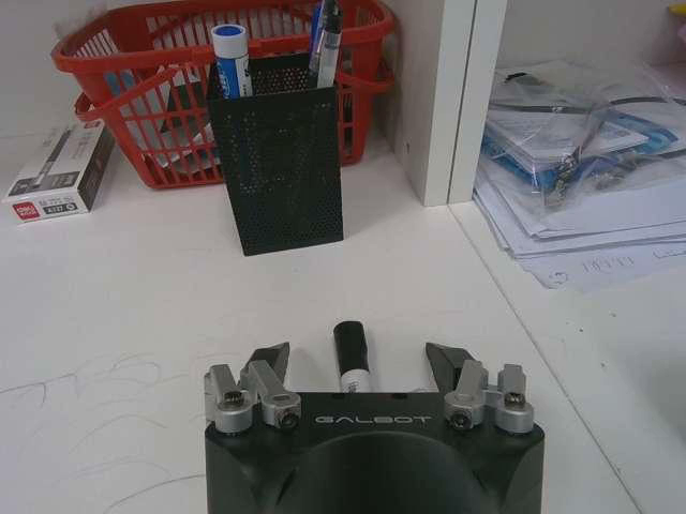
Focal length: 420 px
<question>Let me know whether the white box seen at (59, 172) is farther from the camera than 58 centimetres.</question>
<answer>no</answer>
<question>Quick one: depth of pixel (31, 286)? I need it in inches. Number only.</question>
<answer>11.2</answer>
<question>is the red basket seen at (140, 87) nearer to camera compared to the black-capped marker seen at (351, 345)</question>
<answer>no</answer>
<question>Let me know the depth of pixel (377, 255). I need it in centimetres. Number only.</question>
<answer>28.8</answer>
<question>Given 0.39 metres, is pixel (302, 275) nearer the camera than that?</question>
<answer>yes</answer>
